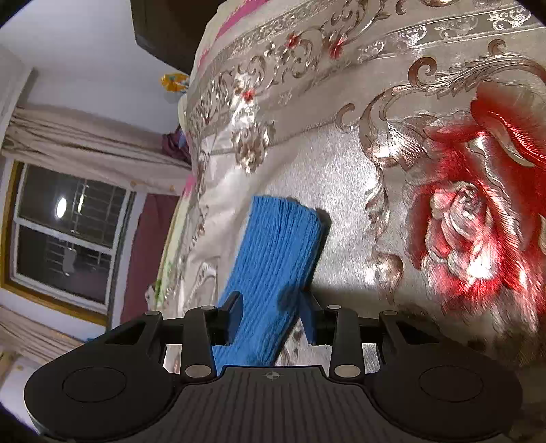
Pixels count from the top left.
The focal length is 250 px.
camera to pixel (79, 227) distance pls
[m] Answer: Roughly 1.984 m.
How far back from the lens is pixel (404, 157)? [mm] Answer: 116 mm.
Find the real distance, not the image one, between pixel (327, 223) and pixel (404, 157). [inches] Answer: About 2.5 in apart.
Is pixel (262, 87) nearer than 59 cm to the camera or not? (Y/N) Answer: Y
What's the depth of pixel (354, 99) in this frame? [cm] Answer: Close to 15.1 cm.
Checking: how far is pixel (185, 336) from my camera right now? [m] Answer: 0.073 m.
